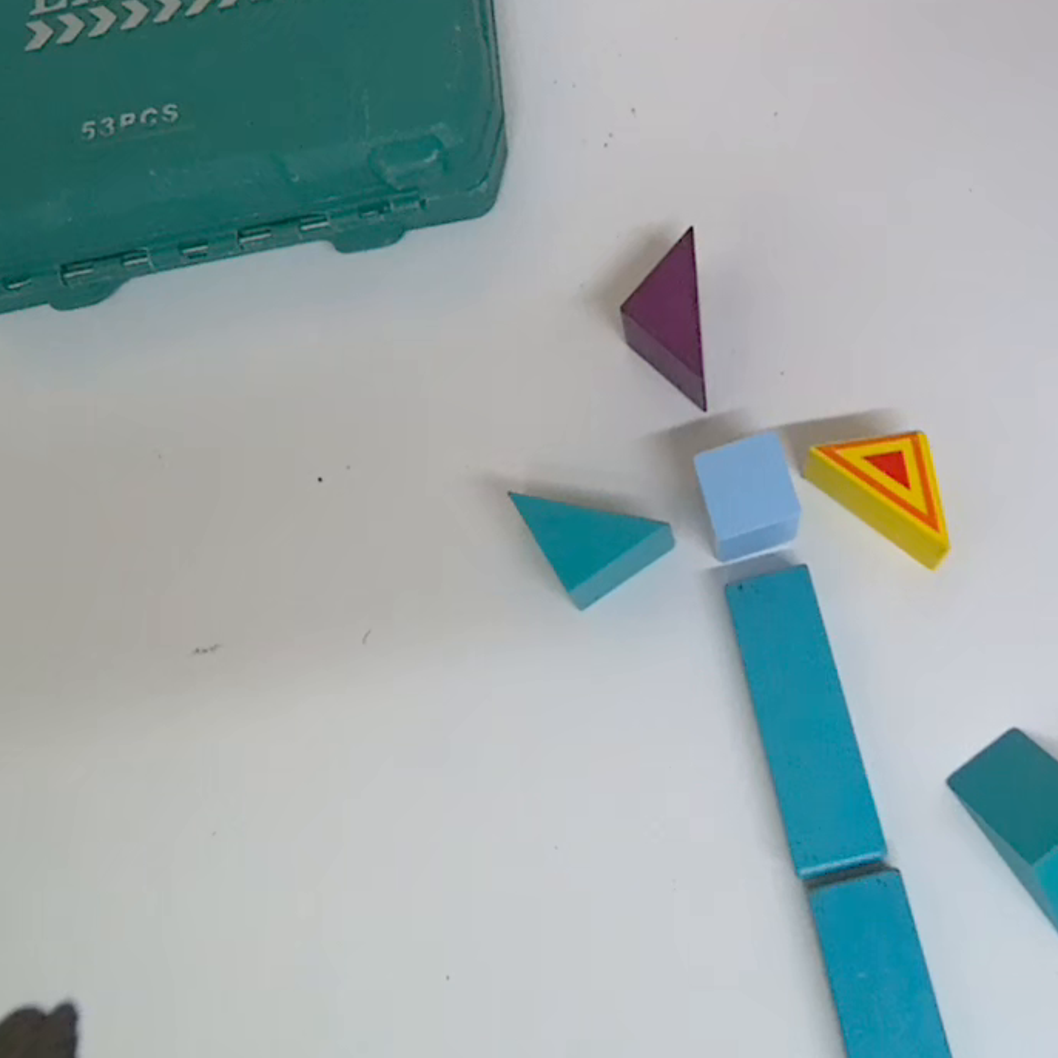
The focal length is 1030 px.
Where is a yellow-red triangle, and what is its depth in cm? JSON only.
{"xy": [895, 480], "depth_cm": 33.9}
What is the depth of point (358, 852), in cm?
35.4
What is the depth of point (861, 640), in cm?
35.2
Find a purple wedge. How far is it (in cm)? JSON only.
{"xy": [670, 313], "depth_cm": 36.7}
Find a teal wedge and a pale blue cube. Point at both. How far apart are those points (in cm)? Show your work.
Teal wedge: pixel (593, 546), depth ~ 34.5 cm
Pale blue cube: pixel (745, 494), depth ~ 34.2 cm
Offset across the image ~ 5.3 cm
Depth offset = 34.5 - 34.2 = 0.3 cm
Distance = sqrt(offset across the image**2 + depth offset**2) = sqrt(5.3**2 + 0.3**2) = 5.3 cm
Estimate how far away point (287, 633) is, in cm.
38.1
